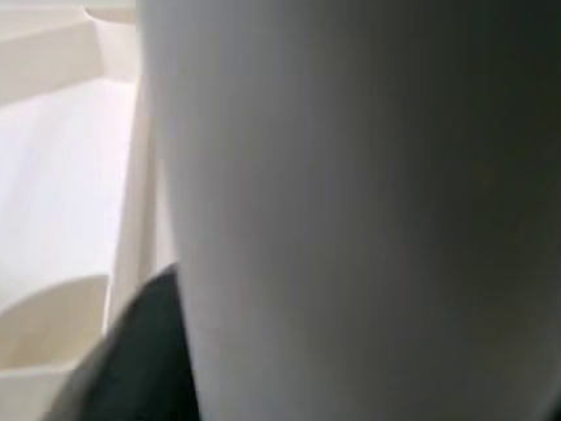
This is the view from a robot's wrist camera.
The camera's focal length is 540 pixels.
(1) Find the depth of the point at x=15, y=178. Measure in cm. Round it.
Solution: 20
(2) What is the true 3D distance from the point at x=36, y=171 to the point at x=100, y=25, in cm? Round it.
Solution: 9
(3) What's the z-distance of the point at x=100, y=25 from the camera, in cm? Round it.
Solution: 26
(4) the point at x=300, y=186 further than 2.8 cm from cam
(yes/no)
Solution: Yes
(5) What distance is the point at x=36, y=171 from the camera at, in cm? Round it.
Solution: 20
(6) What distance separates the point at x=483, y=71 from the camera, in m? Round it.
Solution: 0.04
